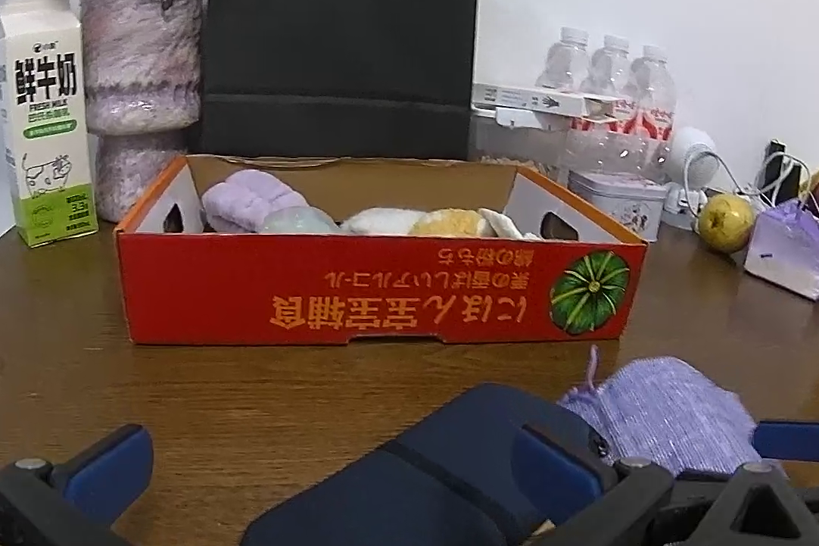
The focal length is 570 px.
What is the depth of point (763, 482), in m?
0.07
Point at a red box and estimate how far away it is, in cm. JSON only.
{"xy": [194, 285], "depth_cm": 31.1}
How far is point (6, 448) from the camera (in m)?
0.23
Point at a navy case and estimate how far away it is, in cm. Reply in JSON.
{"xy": [434, 507], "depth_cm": 17.7}
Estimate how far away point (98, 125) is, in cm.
47.9
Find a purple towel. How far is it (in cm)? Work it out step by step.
Position in the image: (237, 203)
Edges: (208, 220), (282, 182)
Span in pixels = √((282 − 208)² + (220 − 182)²) = 83 px
Actual span ≈ 7.3 cm
Depth = focal length × actual span / span in pixels = 570 × 7.3 / 83 = 50.1 cm
